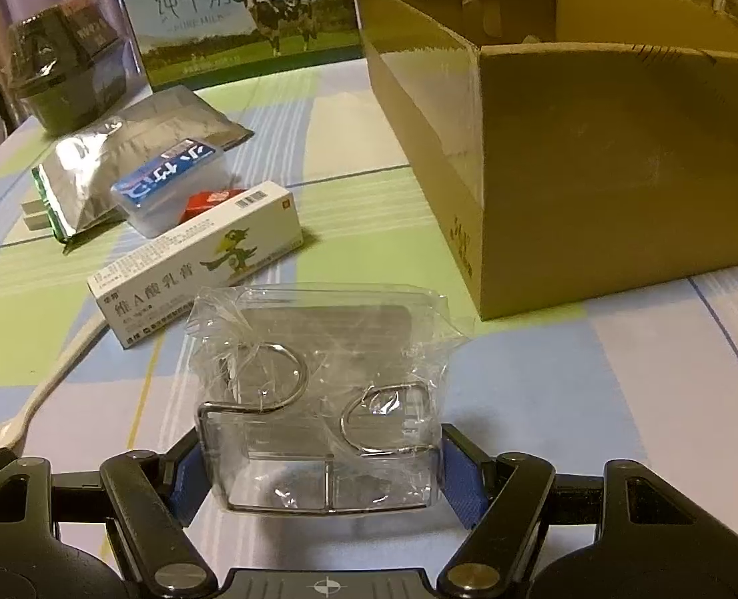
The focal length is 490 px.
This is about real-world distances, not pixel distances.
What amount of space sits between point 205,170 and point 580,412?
0.299 metres

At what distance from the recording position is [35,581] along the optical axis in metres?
0.045

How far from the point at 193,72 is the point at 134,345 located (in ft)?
1.445

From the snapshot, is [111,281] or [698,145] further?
[111,281]

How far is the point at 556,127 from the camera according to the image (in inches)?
6.83

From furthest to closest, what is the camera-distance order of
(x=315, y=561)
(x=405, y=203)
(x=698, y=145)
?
(x=405, y=203) > (x=698, y=145) > (x=315, y=561)

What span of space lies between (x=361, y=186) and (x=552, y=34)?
30.7 cm

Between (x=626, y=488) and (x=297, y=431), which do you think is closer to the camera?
(x=626, y=488)

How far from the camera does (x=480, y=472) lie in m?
0.098

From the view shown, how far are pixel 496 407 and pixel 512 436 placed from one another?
1.6 cm

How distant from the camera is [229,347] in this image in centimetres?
11.6

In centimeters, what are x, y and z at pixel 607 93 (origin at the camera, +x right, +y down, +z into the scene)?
(9.3, -7.9, 16.5)

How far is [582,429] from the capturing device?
18.9cm

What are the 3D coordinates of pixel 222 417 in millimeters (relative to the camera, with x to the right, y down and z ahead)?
(-34, 28, 112)

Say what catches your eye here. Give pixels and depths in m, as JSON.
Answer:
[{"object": "open cardboard box", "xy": [628, 172], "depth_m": 0.190}, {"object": "spoon", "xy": [61, 371], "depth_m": 0.244}]

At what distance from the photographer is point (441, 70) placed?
7.86 inches

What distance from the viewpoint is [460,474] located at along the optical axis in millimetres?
109

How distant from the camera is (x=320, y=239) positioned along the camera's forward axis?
306 mm
